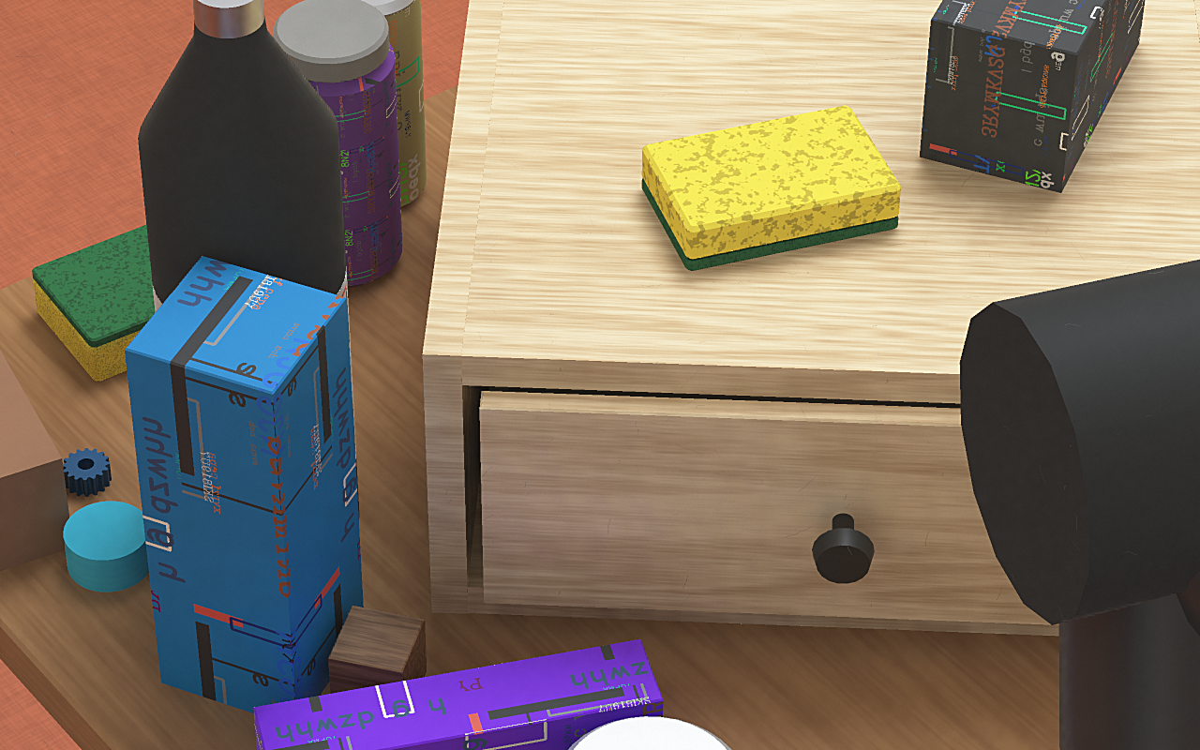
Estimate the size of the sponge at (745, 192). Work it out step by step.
Physical size ≈ 10.8 cm
Edges: (654, 211), (885, 163)
Size in pixels = √((885 - 654)² + (211 - 163)²) = 236 px
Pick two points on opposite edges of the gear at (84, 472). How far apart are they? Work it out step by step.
Physical size ≈ 2.2 cm
Edges: (64, 475), (109, 469)
Size in pixels = √((109 - 64)² + (475 - 469)²) = 45 px
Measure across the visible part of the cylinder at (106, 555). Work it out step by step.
Physical size ≈ 4.5 cm
Edges: (100, 501), (110, 591)
Size in pixels = √((110 - 100)² + (591 - 501)²) = 91 px
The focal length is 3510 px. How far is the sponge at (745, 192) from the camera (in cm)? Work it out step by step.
Distance from the camera = focal length × physical size / size in pixels = 3510 × 10.8 / 236 = 160.6 cm
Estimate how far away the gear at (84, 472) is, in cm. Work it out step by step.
Distance from the camera = focal length × physical size / size in pixels = 3510 × 2.2 / 45 = 171.6 cm
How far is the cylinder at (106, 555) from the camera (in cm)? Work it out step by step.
Distance from the camera = focal length × physical size / size in pixels = 3510 × 4.5 / 91 = 173.6 cm
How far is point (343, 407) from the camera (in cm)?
153.7
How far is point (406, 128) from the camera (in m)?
1.842
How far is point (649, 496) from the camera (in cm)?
157.7
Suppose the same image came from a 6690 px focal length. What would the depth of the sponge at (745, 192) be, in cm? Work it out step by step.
Distance from the camera = focal length × physical size / size in pixels = 6690 × 10.8 / 236 = 306.2 cm
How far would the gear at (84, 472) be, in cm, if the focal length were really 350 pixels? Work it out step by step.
Distance from the camera = focal length × physical size / size in pixels = 350 × 2.2 / 45 = 17.1 cm
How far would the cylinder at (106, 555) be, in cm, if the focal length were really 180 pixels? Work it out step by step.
Distance from the camera = focal length × physical size / size in pixels = 180 × 4.5 / 91 = 8.9 cm
